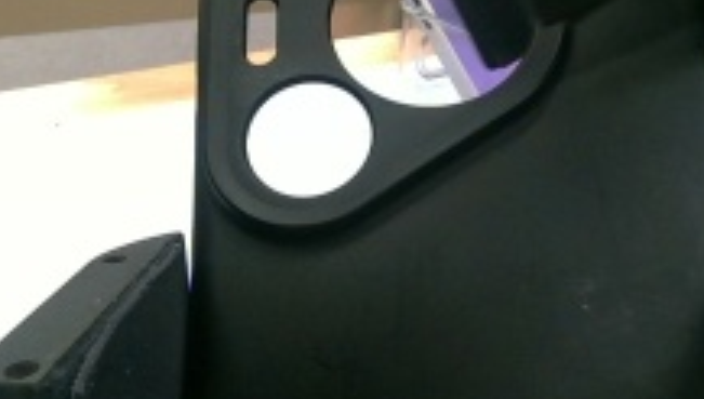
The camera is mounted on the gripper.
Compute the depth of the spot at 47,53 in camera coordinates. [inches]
61.6
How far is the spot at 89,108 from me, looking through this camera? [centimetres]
44.7
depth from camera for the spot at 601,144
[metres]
0.091
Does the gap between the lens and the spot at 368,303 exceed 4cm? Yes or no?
Yes.
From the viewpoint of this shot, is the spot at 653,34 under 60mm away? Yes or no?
No.
